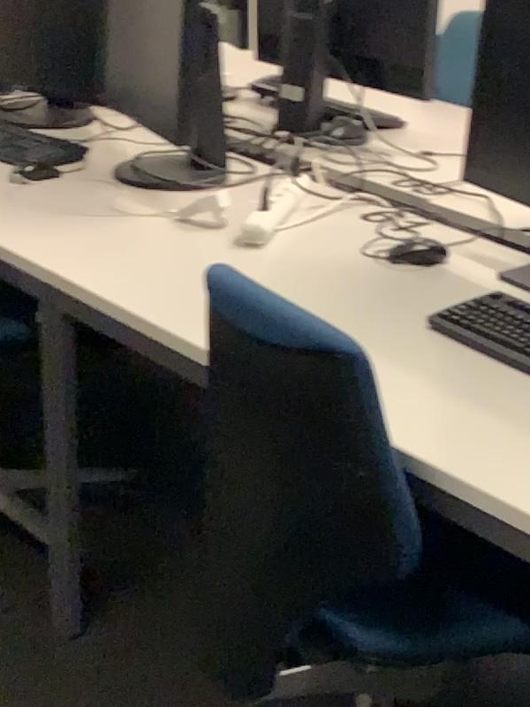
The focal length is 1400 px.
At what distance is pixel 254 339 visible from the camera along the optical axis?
1666mm

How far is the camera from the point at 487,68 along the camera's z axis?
95.3 inches

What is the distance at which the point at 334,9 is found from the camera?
335 cm

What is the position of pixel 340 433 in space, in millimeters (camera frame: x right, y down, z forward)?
(89, 93, 1641)

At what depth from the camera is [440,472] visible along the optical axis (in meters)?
1.73

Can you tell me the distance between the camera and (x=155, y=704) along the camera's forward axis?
8.11ft

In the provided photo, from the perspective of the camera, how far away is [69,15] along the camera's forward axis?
3.38m

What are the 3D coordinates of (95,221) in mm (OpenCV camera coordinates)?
(-320, -250, 2708)

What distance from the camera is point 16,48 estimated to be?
353 cm

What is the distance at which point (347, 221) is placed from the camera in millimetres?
2747

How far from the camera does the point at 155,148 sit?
322 cm

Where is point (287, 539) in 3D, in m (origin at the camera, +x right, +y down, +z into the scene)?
(0.03, 0.23, 1.73)
